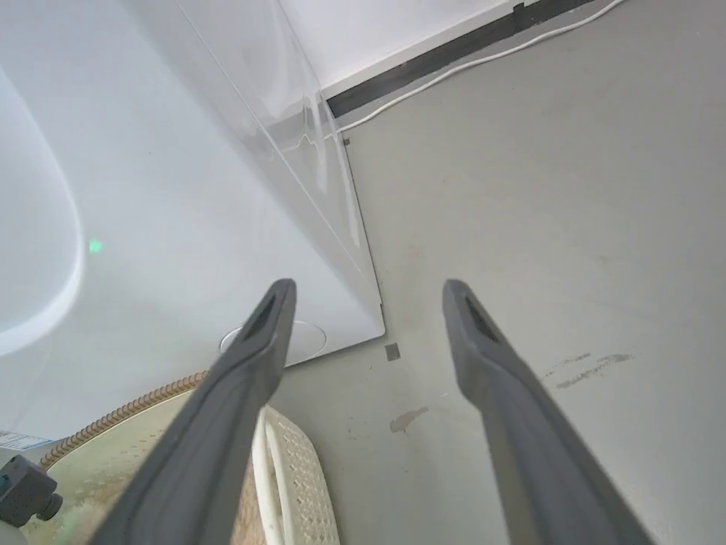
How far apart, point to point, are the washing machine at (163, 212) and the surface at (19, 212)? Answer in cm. 10.4
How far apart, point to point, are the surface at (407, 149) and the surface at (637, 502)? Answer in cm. 55.5
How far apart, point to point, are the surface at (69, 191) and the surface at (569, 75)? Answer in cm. 68.9
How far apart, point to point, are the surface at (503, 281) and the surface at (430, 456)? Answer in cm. 21.8
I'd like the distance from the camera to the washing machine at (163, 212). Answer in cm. 23.8
